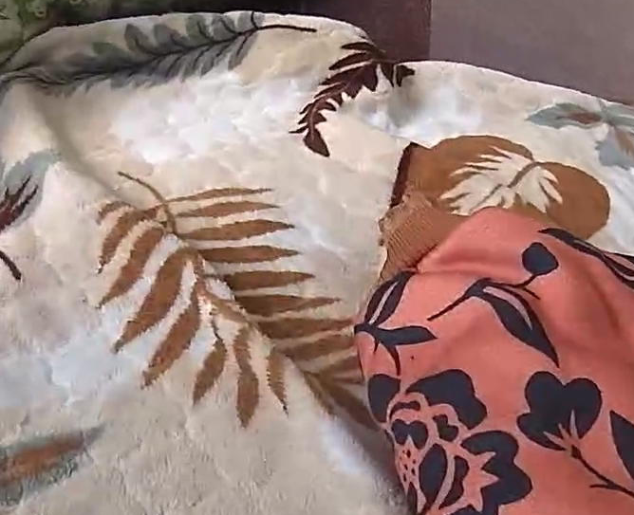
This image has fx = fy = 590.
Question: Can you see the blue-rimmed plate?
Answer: no

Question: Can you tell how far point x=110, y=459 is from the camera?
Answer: 17.3 centimeters

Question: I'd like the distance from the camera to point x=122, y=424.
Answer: 18.4 centimeters

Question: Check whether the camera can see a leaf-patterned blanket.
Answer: yes

